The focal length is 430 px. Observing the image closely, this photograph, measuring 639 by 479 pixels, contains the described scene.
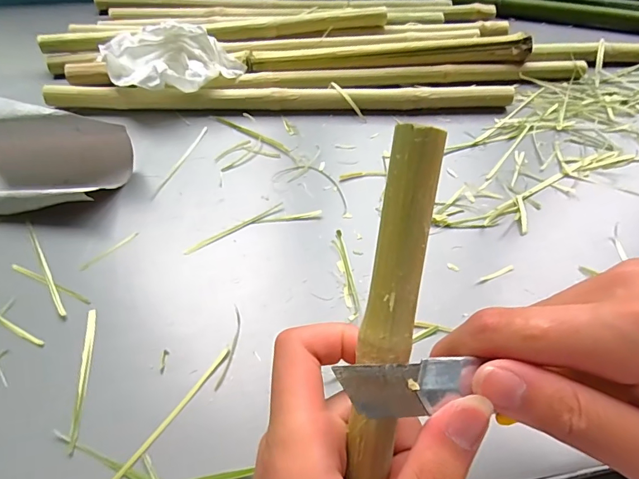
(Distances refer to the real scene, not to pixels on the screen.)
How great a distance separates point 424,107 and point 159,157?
25.8 centimetres

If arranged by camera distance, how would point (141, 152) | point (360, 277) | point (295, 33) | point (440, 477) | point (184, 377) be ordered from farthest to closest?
point (295, 33), point (141, 152), point (360, 277), point (184, 377), point (440, 477)

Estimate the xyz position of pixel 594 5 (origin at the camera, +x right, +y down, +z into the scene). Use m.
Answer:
(0.352, -0.300, 0.547)

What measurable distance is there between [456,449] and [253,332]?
0.520 feet

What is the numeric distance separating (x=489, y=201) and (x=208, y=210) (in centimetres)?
22.6

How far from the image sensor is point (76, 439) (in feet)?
0.749

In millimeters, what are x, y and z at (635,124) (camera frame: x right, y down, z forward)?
(305, -111, 412)

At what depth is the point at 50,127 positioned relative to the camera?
0.336m

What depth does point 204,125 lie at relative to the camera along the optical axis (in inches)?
16.23

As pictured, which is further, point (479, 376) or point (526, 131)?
point (526, 131)

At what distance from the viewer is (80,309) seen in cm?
28.1

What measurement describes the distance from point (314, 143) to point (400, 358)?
0.927ft

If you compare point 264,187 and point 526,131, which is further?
point 526,131

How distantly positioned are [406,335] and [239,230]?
0.666 ft

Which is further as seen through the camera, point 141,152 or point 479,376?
point 141,152

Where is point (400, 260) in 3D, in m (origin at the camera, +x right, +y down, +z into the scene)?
(0.028, 0.007, 0.146)

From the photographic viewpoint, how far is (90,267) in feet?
0.997

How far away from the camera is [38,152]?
1.142 ft

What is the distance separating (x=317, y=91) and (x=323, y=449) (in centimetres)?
35.1

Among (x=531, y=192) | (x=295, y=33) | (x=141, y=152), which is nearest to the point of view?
(x=531, y=192)

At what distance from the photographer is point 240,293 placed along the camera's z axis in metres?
0.289

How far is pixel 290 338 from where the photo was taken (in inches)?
6.66

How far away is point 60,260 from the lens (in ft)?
1.011
